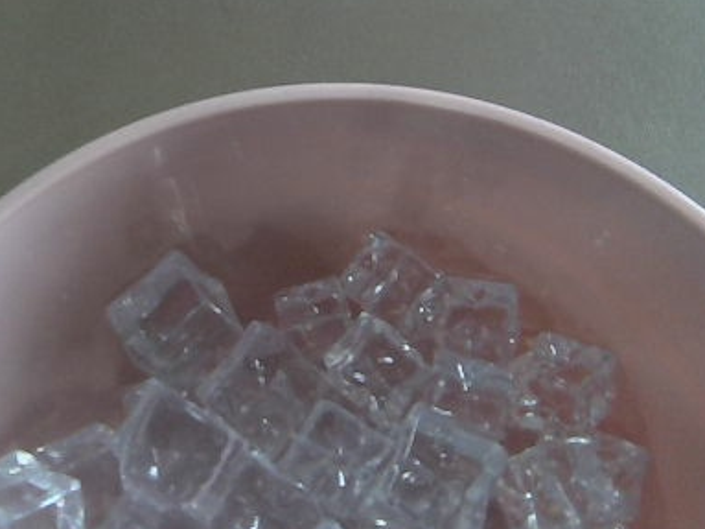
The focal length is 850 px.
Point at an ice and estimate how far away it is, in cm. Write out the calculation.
Position in the image: (177, 323)
Edges: (135, 362), (216, 281)
Apparent span = √((216 − 135)² + (362 − 281)²) = 115 px
True span ≈ 2.8 cm
Distance = focal length × true span ÷ apparent span = 850 × 2.8 ÷ 115 = 20.7 cm
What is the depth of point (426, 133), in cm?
17.1
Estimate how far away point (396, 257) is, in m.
0.22
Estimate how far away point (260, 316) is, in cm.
22.1
